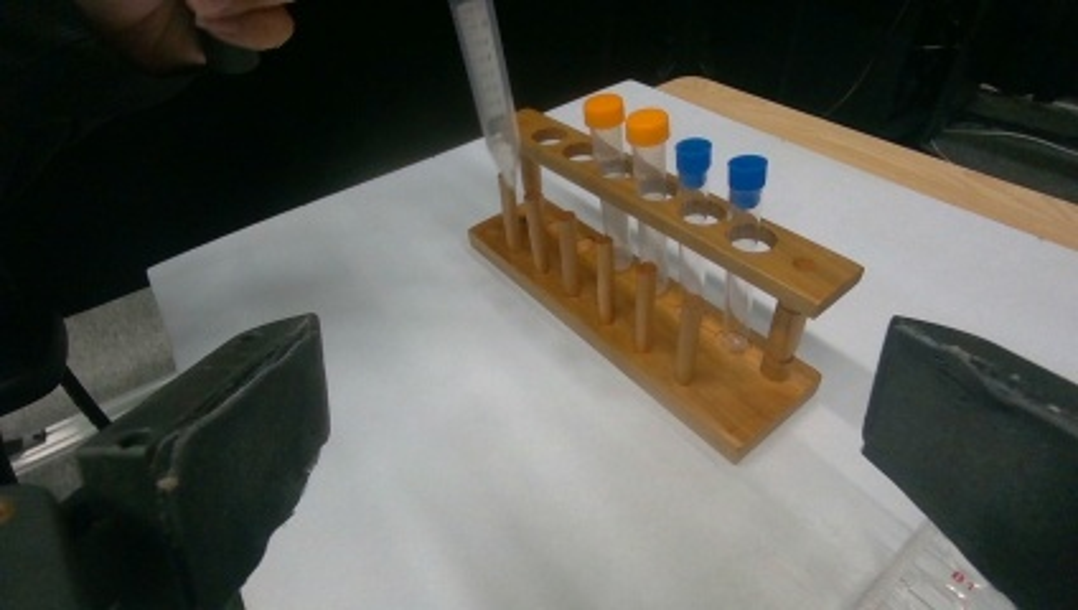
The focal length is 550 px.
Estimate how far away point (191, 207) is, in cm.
111.7
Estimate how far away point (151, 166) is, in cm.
104.9
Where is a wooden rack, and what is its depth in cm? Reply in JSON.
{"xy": [730, 392], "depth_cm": 27.8}
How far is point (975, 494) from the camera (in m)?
0.069
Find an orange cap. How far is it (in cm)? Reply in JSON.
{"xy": [649, 120], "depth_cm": 26.3}
